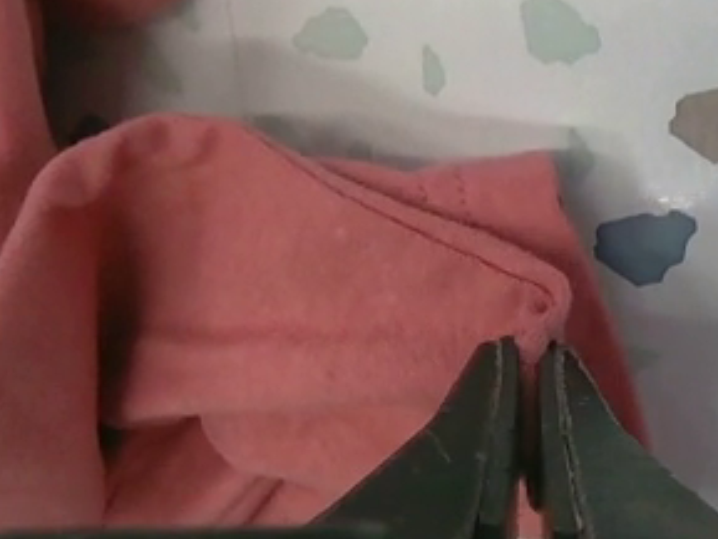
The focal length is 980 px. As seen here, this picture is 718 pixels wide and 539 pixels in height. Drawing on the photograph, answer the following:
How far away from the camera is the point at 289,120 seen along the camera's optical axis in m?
0.20

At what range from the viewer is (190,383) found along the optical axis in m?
0.18

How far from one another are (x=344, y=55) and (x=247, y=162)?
1.27 inches

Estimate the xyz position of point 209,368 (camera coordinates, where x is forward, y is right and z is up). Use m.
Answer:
(0.177, -0.025, -0.017)

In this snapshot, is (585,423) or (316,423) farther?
(316,423)

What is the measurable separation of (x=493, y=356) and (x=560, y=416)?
0.086 feet

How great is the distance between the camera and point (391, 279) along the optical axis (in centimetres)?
15.8

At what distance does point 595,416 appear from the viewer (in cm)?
10.8

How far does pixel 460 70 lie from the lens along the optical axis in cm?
17.0

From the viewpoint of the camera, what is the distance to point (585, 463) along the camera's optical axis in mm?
94

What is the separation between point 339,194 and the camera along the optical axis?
159 mm

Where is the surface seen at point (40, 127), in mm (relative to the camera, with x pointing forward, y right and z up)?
(184, -55, 25)

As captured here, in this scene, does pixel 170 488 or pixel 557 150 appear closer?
pixel 557 150

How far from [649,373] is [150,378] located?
8.9 centimetres

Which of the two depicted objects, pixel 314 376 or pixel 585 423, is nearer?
pixel 585 423

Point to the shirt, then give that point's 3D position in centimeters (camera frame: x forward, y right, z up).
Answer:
[50, 264], at (17.3, -5.0, 0.1)

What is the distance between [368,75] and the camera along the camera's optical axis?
0.599 ft

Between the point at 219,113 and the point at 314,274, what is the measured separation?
59 millimetres
